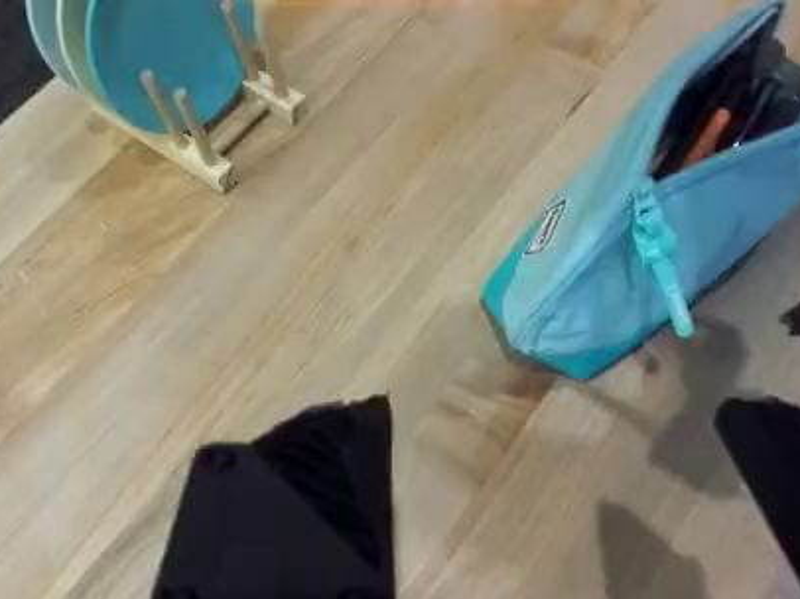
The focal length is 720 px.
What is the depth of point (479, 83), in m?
0.48
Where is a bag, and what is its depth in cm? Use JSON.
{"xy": [633, 239], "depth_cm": 33.2}
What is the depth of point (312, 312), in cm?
41.5
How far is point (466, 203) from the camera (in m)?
0.44
